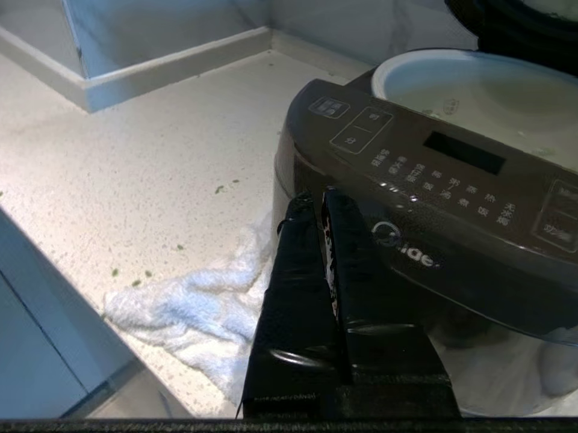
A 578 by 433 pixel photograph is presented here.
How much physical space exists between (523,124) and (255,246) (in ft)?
1.046

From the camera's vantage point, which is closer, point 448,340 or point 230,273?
point 448,340

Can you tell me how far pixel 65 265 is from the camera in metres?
0.382

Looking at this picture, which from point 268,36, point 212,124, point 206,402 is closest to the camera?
point 206,402

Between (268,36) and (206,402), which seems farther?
(268,36)

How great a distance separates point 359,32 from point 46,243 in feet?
1.939

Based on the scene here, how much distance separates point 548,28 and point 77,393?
1.133 m

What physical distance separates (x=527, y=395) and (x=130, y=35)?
643 millimetres

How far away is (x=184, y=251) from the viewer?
1.322ft

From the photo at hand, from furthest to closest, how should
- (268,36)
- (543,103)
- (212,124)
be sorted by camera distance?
(268,36)
(212,124)
(543,103)

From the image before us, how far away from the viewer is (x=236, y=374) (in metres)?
0.305

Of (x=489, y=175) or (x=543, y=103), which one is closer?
(x=489, y=175)

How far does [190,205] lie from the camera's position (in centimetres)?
45.3

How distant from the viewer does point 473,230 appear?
0.176m

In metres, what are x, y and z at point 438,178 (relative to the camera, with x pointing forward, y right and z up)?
(0.197, 0.076, 0.019)

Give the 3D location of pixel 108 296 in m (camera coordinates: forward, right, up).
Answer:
(0.348, -0.162, -0.072)

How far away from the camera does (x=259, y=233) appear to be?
41.0cm

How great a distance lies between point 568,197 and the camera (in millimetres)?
189

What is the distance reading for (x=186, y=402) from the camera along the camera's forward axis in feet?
0.979

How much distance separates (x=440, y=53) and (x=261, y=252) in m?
0.274

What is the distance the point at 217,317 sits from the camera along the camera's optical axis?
32.2 cm

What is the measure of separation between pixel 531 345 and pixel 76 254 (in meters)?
0.394

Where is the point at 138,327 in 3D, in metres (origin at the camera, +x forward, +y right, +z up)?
(0.329, -0.128, -0.095)
